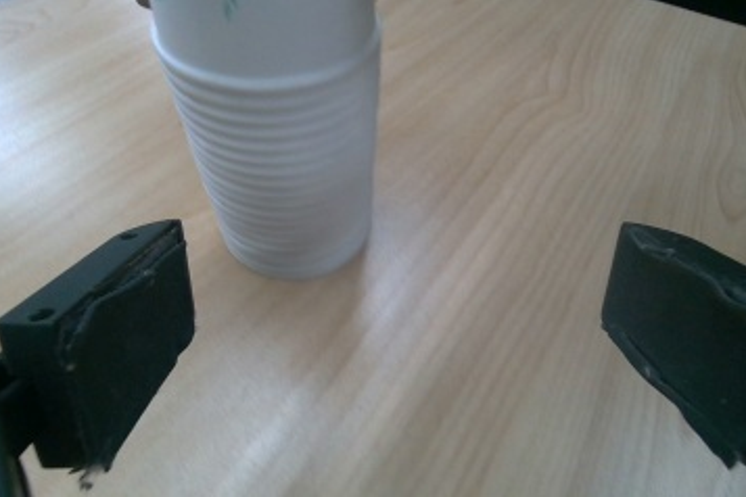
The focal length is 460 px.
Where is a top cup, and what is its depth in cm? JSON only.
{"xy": [241, 36], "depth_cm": 11.6}
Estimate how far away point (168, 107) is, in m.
0.273
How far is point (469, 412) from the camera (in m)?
0.171
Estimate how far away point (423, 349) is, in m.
0.185
